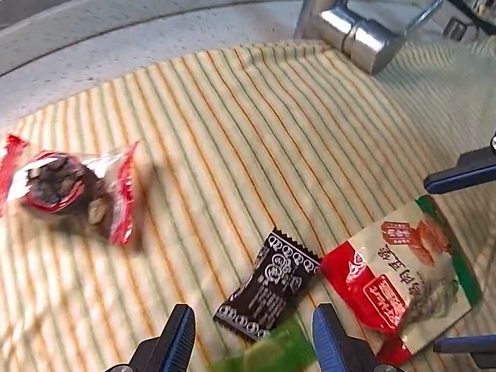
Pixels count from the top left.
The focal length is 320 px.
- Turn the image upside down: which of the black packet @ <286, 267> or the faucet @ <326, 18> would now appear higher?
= the black packet
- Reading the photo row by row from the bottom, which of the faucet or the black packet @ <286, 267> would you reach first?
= the black packet
